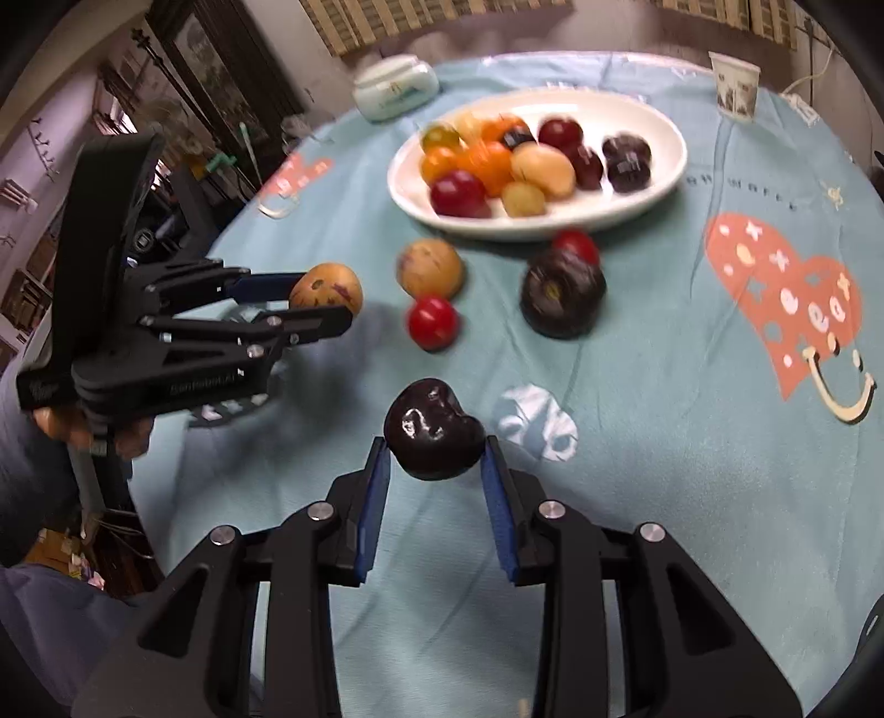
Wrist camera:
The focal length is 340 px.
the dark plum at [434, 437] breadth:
35 millimetres.
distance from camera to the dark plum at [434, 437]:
108 millimetres.
